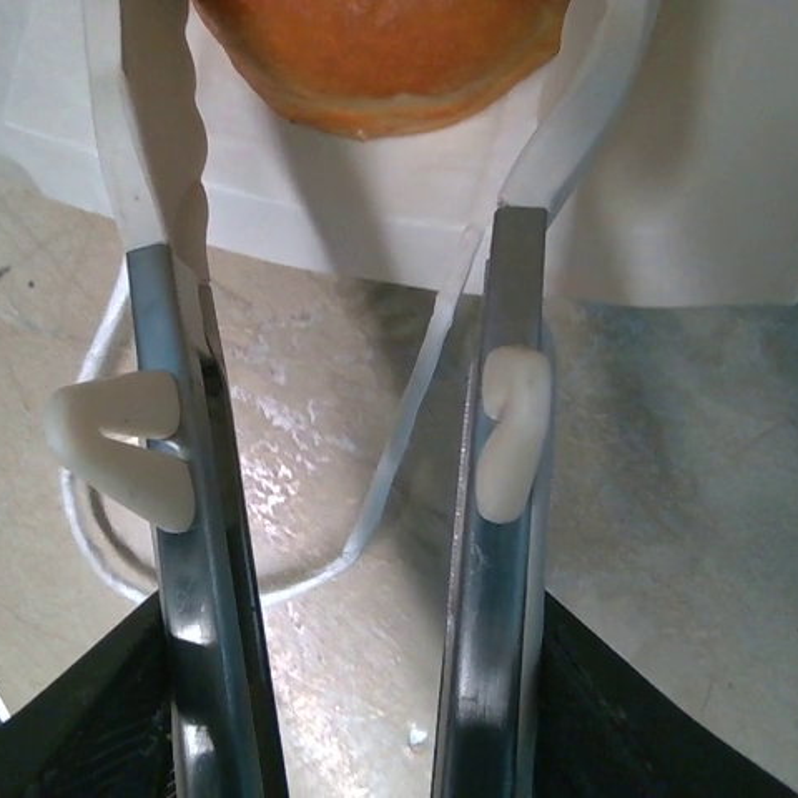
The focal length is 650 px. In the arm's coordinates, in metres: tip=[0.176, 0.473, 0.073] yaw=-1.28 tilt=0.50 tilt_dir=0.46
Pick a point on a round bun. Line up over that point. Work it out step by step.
Round bun: at (346, 67)
Going straight down, the gripper lands at: (372, 534)
Gap right in the image ≈ -0.001 m
Gap up in the image ≈ 0.094 m
Image right, in the arm's axes = (cos(yaw), sin(yaw)) = (cos(-1.28), sin(-1.28)) = (0.287, -0.958)
Image up, in the arm's axes = (-sin(yaw), cos(yaw)) = (0.958, 0.287)
Move = gap right × image right + gap up × image up = -0.001 × (0.287, -0.958) + 0.094 × (0.958, 0.287) = (0.090, 0.028) m
Target = tip + move = (0.176, 0.473) + (0.090, 0.028) = (0.266, 0.501) m
Distance to move = √(0.090² + 0.028²) = 0.094 m
Already lined up (within 0.02 m)? 0.094 ≥ 0.02, so no
